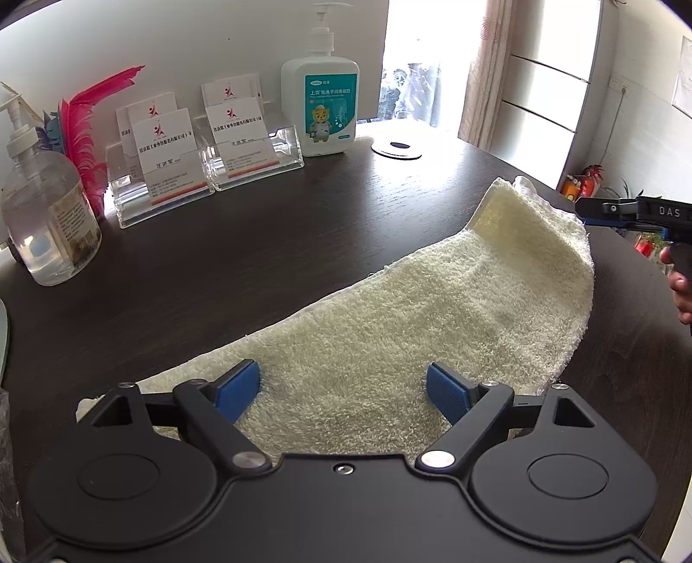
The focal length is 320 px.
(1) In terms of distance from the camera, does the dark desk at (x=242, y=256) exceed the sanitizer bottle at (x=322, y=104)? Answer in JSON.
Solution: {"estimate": false}
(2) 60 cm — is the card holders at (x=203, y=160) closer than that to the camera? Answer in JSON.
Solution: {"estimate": true}
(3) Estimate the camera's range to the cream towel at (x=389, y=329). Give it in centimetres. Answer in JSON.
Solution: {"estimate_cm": 18.0}
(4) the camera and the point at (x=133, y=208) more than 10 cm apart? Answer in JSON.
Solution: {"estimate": true}
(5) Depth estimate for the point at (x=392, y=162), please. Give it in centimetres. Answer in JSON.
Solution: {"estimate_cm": 36.4}
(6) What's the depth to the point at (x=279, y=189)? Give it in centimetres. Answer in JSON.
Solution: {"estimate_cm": 30.0}
